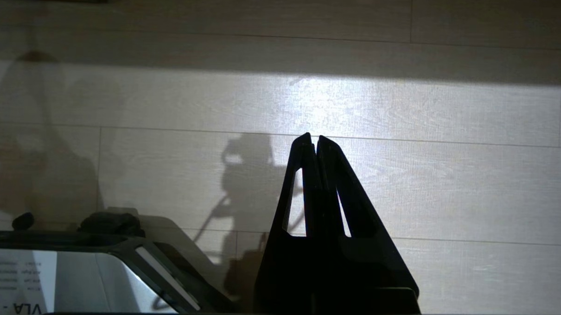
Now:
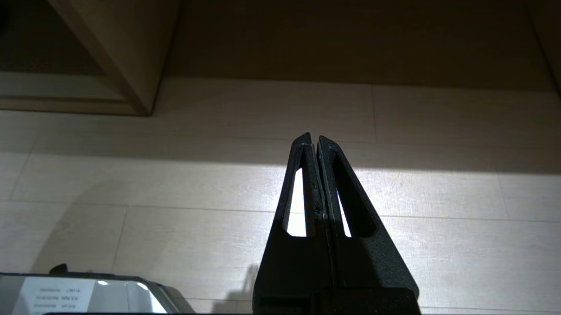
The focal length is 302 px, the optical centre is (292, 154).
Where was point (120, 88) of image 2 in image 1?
out of view
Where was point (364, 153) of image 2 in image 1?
[392, 57]
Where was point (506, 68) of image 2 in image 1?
out of view
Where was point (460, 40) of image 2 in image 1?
out of view
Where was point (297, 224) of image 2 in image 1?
hidden
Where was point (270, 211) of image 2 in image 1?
[272, 136]
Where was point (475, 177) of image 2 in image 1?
[531, 92]
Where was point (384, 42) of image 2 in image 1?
out of view
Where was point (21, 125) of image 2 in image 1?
out of view
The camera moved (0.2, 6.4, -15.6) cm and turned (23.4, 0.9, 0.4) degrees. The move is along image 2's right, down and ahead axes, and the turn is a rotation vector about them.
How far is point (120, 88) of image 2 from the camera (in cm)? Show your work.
Match in image 1: out of view, so can't triangulate
Depth ≈ 69.6 cm
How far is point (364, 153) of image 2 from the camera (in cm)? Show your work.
Match in image 1: (392, 57)
Lens distortion: small
Without the rotation = (392, 57) rotated by (-23.4, -0.9, -0.4) degrees = (382, 183)
Parallax in y = 183 - 153 = 30 px
Pixels from centre = 183 - 154 = 29 px
Depth = (focal length * move down - pixels from centre * move ahead) / parallax = (302 * 6.4 - 29 * (-15.6)) / 30 = (1932.8 - (-452.4)) / 30 = 2385.2 / 30 = 79.5 cm
